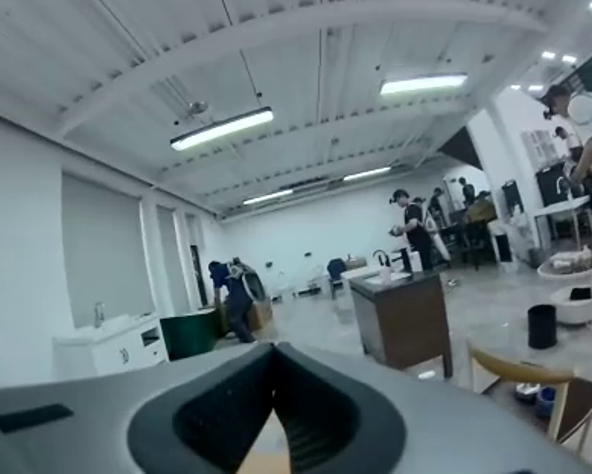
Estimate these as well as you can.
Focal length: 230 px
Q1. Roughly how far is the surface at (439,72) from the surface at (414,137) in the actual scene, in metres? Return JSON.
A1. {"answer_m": 1.817}

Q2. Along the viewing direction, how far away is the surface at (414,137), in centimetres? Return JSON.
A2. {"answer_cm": 412.4}

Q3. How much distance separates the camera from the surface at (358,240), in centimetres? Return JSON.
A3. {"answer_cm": 451.9}

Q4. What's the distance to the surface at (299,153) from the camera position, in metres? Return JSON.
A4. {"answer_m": 3.917}

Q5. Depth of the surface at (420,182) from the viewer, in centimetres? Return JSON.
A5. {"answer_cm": 453.9}

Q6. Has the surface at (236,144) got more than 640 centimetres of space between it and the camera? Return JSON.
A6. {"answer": false}

